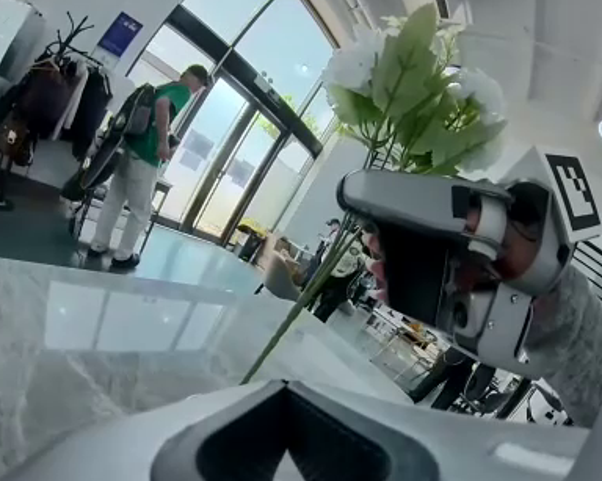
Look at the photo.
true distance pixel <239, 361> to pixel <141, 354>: 0.2 metres
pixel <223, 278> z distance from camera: 2.9 metres
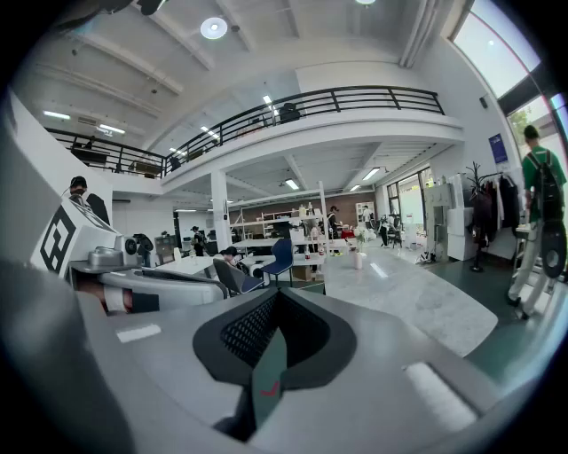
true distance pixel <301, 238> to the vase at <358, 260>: 1.4 metres
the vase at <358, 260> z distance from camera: 0.9 metres
